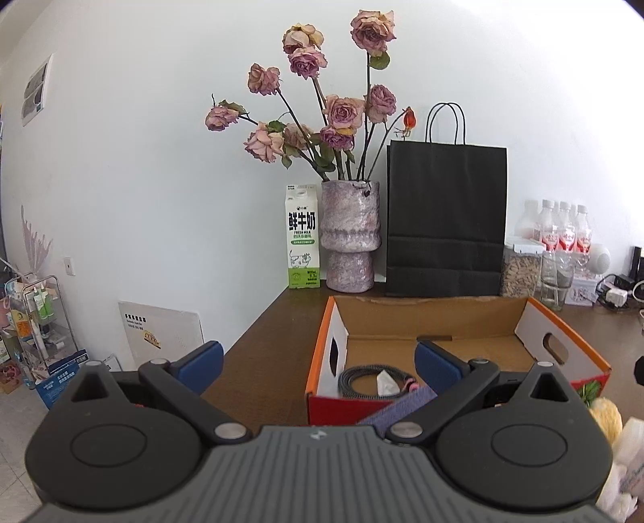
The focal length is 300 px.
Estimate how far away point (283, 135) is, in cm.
54.9
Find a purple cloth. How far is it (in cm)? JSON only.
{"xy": [404, 404], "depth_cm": 21.0}
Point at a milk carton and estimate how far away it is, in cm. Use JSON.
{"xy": [302, 237], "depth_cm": 66.6}
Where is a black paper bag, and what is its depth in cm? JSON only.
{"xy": [444, 221], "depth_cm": 57.6}
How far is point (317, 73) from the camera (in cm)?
44.1
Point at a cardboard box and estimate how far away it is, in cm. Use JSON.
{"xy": [435, 317], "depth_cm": 43.3}
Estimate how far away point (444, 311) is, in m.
0.429
